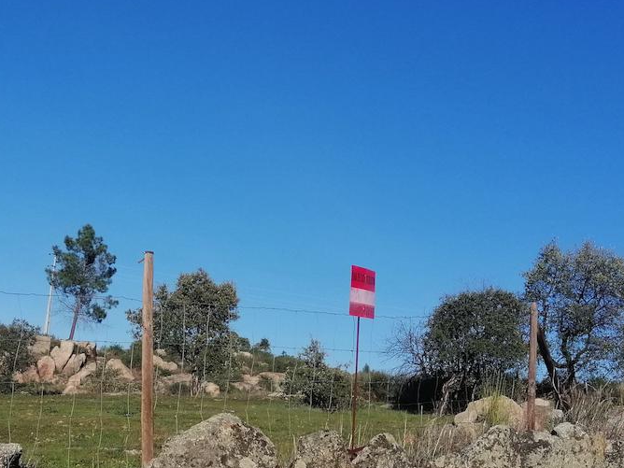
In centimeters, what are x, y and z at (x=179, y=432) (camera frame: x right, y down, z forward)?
(-110, 166, 718)

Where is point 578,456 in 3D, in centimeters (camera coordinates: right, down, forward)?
(292, 246, 972)

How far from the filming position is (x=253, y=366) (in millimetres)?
8663

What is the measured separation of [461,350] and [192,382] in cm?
810

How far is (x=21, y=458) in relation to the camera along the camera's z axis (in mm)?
7391

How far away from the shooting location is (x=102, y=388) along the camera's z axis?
740 centimetres

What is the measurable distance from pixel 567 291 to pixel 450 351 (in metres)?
12.6

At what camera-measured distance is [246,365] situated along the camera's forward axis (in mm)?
8604

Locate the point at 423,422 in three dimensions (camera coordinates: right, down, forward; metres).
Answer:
(1.32, 2.25, 10.43)

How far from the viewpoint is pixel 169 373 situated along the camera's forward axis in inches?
344

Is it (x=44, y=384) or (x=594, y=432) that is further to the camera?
(x=594, y=432)

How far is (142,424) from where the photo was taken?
6.92 metres

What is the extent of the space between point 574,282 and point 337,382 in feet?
57.4

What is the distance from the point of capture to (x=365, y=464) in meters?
7.52

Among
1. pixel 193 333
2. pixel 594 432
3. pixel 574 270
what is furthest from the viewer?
pixel 574 270

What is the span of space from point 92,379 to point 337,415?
2725mm

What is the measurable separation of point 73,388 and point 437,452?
369 centimetres

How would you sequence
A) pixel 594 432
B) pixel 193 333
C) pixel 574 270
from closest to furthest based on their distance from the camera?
1. pixel 193 333
2. pixel 594 432
3. pixel 574 270

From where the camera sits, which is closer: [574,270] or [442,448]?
[442,448]

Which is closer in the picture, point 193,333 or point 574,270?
point 193,333

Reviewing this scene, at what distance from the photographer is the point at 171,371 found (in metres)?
8.77

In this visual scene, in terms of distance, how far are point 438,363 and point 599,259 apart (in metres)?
14.2

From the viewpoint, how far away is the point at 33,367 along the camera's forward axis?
8.46 m
